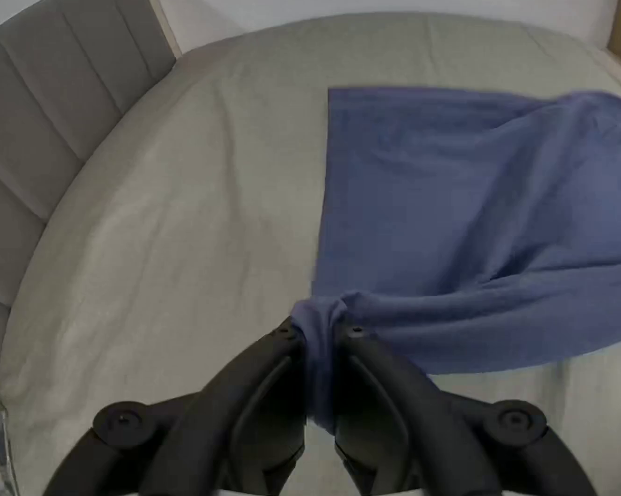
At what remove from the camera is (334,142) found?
0.246 metres

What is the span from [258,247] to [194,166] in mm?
146

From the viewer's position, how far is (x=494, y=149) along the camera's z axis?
0.636 ft

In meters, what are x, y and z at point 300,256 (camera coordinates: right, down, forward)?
(-0.007, 0.006, 0.195)

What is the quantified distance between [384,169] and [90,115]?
0.576m

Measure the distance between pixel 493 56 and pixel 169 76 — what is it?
711 mm

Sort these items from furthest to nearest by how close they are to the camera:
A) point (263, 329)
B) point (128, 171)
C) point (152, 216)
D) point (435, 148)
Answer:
point (128, 171) → point (152, 216) → point (435, 148) → point (263, 329)

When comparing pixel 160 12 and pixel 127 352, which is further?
pixel 160 12

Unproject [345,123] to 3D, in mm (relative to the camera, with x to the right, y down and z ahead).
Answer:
(37, -132, 258)

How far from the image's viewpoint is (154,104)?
1.386 ft

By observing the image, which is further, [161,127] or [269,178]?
[161,127]

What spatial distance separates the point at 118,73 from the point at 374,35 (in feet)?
1.891

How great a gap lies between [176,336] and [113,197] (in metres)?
0.233

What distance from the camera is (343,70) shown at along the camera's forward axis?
325mm

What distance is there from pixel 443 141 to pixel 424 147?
22 mm

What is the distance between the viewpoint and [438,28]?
38.2cm

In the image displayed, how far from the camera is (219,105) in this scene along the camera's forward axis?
339 mm

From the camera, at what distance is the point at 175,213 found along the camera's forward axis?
0.803 ft

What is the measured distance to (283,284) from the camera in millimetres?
187

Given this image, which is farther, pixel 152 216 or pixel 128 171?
pixel 128 171

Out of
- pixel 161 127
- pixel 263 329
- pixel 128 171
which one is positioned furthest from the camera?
pixel 161 127

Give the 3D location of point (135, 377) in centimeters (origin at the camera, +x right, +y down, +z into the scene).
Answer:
(-13.9, 11.0, 17.1)

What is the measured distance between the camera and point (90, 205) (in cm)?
29.9
